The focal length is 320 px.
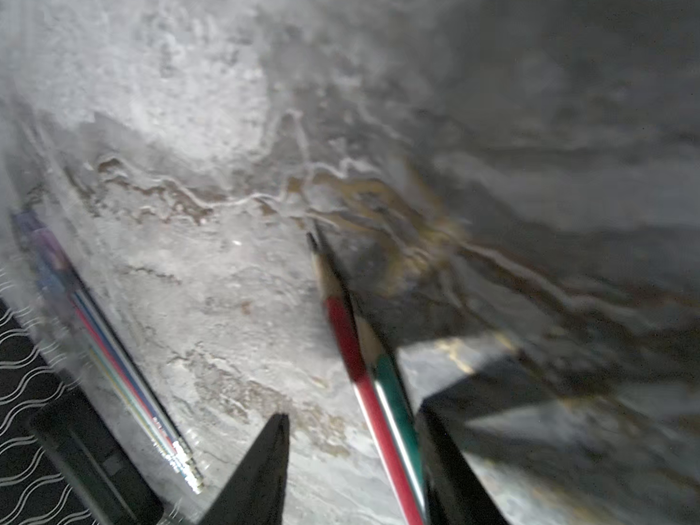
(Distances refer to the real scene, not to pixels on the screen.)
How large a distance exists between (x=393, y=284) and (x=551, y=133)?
41 mm

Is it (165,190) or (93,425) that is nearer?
(165,190)

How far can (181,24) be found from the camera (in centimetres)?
7.5

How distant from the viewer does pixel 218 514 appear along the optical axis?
0.063 meters

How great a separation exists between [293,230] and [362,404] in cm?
5.1

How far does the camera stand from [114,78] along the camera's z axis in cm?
9.8

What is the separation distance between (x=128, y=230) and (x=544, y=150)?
15.3 cm

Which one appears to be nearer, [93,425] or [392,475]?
[392,475]

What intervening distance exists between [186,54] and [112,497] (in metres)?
0.629

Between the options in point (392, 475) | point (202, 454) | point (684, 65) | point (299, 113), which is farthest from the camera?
point (202, 454)

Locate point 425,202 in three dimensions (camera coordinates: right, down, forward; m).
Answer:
(0.015, -0.011, 0.062)

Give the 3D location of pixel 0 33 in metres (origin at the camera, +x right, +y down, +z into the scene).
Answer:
(-0.135, -0.083, 0.125)

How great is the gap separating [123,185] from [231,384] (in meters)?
0.089

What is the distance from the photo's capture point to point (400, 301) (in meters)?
0.076

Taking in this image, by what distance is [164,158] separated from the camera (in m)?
0.102

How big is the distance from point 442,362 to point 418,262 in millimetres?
25

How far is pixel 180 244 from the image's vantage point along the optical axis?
12.0 centimetres

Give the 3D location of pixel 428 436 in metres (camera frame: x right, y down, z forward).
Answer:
(0.020, 0.041, 0.083)

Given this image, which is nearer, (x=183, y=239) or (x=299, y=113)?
(x=299, y=113)

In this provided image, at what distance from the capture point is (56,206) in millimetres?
173

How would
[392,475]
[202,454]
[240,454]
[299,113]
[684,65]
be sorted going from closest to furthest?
1. [684,65]
2. [299,113]
3. [392,475]
4. [240,454]
5. [202,454]

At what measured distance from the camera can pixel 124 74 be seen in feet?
0.311

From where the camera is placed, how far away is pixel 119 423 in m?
0.348
